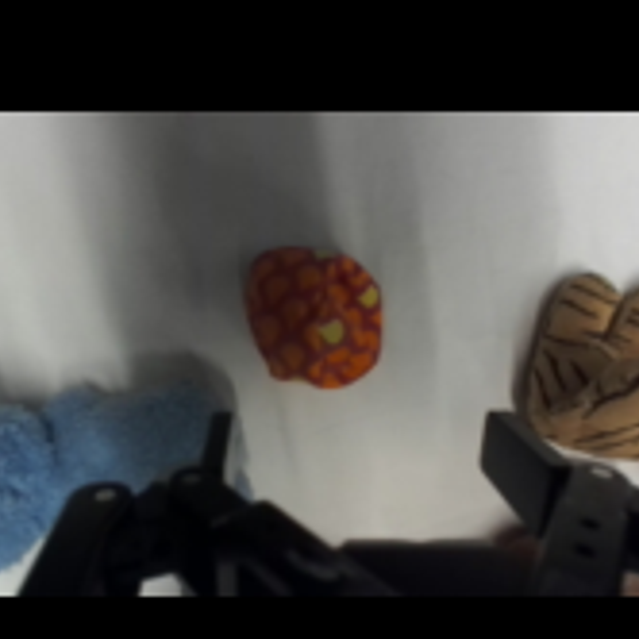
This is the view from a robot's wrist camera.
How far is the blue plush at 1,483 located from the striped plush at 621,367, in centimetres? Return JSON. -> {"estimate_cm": 26.2}
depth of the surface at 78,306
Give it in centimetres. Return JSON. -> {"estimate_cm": 22.3}
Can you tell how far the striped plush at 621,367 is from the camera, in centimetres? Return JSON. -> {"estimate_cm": 21.2}
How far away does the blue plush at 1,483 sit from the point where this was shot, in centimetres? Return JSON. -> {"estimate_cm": 16.8}
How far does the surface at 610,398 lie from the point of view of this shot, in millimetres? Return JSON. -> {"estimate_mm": 214}
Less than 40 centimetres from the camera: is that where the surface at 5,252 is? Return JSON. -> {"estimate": true}
